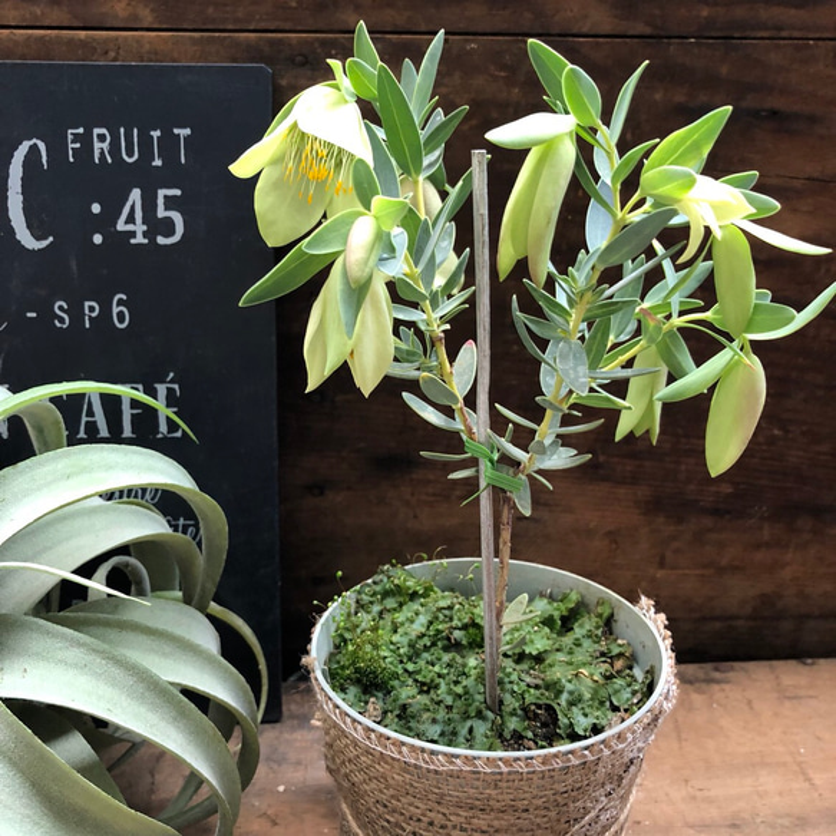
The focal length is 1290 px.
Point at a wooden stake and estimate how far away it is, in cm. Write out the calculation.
Pixel: (483, 422)
Edge pixels: (479, 151), (492, 710)
Apparent span = sqrt((492 - 479)^2 + (710 - 151)^2) = 559 px
Real span ≈ 19.7 cm
Depth = focal length * real span / apparent span = 1290 * 19.7 / 559 = 45.5 cm
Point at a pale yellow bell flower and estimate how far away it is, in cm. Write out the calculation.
Pixel: (535, 190)
Edge pixels: (534, 281), (547, 114)
Apparent span = sqrt((547 - 534)^2 + (281 - 114)^2) = 168 px
Real span ≈ 5.3 cm
Depth = focal length * real span / apparent span = 1290 * 5.3 / 168 = 40.7 cm
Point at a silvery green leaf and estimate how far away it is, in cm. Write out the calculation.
Pixel: (399, 124)
Edge pixels: (382, 63), (415, 177)
Apparent span = sqrt((415 - 382)^2 + (177 - 63)^2) = 119 px
Real span ≈ 3.9 cm
Depth = focal length * real span / apparent span = 1290 * 3.9 / 119 = 42.3 cm
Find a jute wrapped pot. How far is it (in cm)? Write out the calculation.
Pixel: (495, 779)
Edge pixels: (334, 779), (673, 701)
Apparent span = sqrt((673 - 334)^2 + (779 - 701)^2) = 348 px
Real span ≈ 12.7 cm
Depth = focal length * real span / apparent span = 1290 * 12.7 / 348 = 47.1 cm
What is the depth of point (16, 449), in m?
0.589
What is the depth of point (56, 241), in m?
0.571
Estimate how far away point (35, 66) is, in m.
0.552
